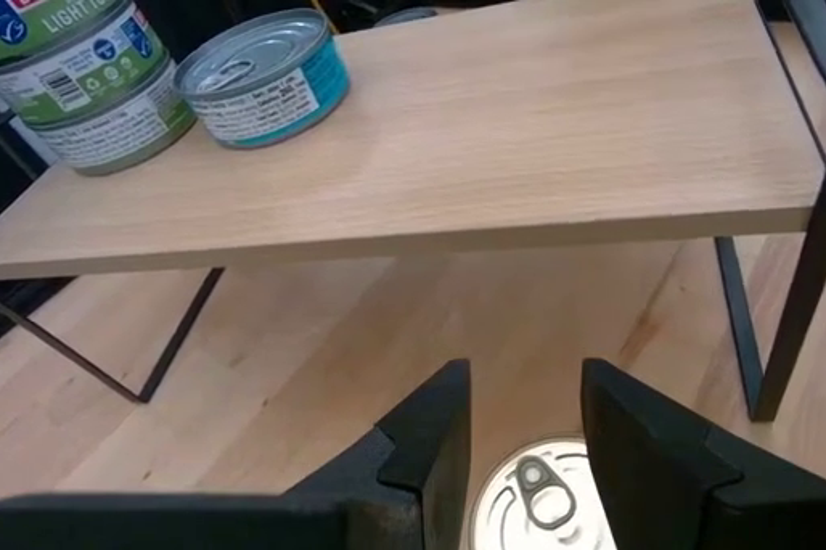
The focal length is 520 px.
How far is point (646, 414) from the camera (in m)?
0.077
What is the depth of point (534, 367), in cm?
31.8
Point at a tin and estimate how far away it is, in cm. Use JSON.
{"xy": [261, 81], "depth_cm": 24.0}
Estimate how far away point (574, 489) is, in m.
0.225
